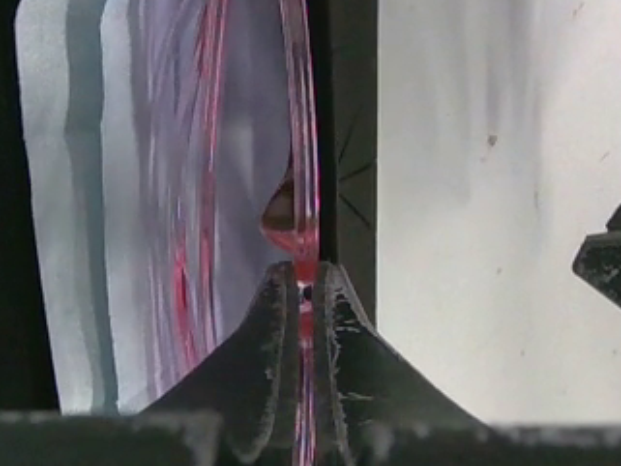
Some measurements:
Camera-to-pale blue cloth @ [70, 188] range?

13.4cm.

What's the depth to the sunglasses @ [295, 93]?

13.4cm.

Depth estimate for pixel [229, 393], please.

8.5cm.

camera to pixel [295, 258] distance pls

14.0cm.

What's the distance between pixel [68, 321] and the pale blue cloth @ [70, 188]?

2.5cm.

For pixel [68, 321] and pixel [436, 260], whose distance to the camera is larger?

Pixel [436, 260].

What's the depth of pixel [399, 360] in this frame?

9.7cm.

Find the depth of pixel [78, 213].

13.6cm.

